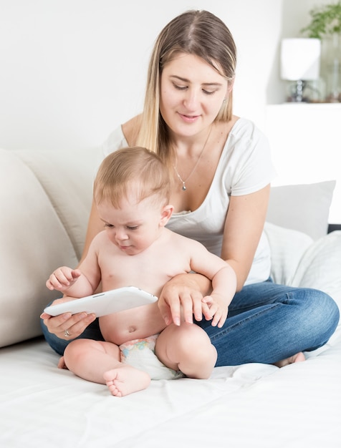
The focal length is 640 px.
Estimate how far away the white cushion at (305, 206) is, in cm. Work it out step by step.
Edge pixels: (267, 209), (329, 209)
Real span ≈ 24.4 cm
Span in pixels = 329 − 267 = 62 px
Distance = focal length × real span / span in pixels = 640 × 24.4 / 62 = 251.9 cm
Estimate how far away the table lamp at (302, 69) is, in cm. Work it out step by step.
Edge pixels: (300, 37), (300, 102)
Real span ≈ 39.6 cm
Span in pixels = 102 − 37 = 65 px
Distance = focal length × real span / span in pixels = 640 × 39.6 / 65 = 389.9 cm
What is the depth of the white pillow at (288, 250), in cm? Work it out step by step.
Edge pixels: (288, 229), (288, 285)
Real span ≈ 18.9 cm
Span in pixels = 285 − 229 = 56 px
Distance = focal length × real span / span in pixels = 640 × 18.9 / 56 = 216.0 cm
